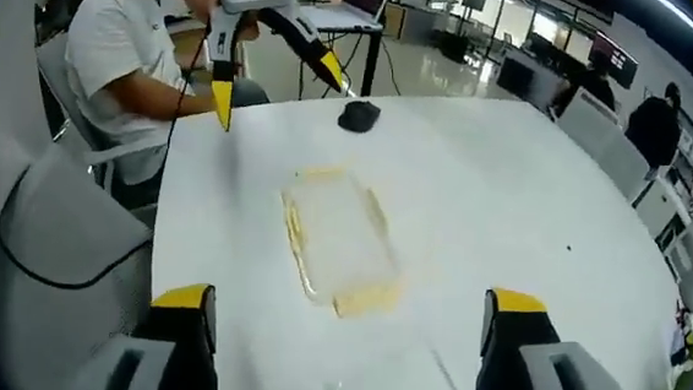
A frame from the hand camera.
Question: Any idea how wide the dark mouse is? In centimeters, please. Leave out the unit.
Answer: 6.1

Question: In three-dimensional space, how far apart are the dark mouse near column 359, row 113 and the white table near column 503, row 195? In centimeters, please. Leave out the unit.
Answer: 30.2

Question: What's the z-distance of the dark mouse from the camera? In centimeters, please. Leave out the unit.
Answer: 46.5

